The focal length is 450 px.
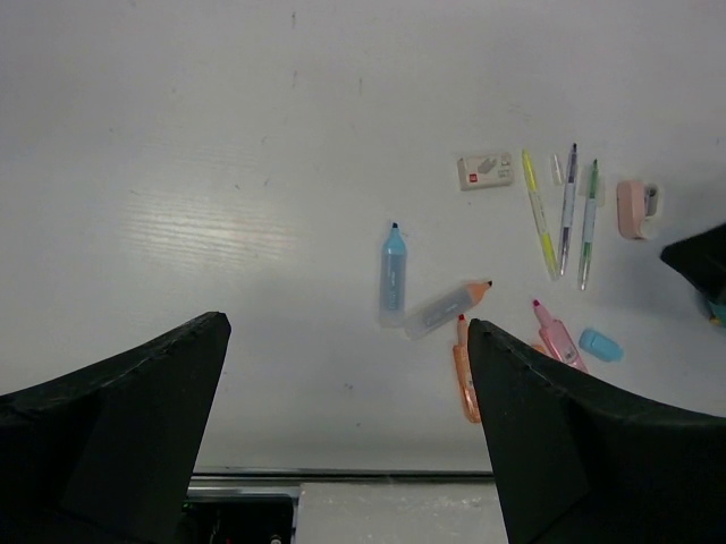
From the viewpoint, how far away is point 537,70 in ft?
1.56

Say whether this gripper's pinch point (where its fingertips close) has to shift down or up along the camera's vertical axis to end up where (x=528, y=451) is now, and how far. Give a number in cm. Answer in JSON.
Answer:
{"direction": "down", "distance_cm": 2.1}

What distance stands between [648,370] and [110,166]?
0.60m

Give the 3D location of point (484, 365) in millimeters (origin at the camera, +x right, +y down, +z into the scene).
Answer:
(35, 26, 128)

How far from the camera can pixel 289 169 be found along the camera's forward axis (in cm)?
42.4

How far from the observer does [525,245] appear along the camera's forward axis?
477 millimetres

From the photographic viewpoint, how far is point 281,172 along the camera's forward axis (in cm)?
42.2

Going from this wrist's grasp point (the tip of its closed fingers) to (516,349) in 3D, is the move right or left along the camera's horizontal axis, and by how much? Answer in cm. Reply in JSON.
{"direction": "right", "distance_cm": 4.4}

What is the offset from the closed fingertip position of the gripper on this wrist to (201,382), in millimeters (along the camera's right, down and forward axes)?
(-41, 14, -21)

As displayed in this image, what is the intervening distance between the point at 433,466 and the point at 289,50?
0.44m

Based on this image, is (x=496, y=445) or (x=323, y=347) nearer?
(x=496, y=445)

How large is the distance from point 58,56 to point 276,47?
0.613 feet

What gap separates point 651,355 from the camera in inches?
20.19

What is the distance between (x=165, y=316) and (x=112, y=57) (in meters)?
0.23

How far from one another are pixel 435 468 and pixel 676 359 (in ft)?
1.04

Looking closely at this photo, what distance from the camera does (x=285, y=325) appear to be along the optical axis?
0.42 metres

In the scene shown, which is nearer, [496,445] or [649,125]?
[496,445]

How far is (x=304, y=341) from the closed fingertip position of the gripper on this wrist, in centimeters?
28.8

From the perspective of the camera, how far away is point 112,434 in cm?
8.3

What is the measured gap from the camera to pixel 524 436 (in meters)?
0.10

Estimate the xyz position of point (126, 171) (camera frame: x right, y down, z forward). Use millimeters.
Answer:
(-211, -93, 394)

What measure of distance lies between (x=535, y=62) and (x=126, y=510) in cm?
53.0

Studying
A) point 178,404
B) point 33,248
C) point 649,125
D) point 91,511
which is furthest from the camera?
point 649,125

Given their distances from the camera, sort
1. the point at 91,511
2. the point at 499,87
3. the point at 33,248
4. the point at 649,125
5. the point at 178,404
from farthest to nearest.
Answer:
the point at 649,125 → the point at 499,87 → the point at 33,248 → the point at 178,404 → the point at 91,511

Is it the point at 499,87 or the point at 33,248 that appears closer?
the point at 33,248

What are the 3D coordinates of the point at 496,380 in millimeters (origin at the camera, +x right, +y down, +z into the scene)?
(35, 28, 118)

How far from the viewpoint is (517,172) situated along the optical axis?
47.3 centimetres
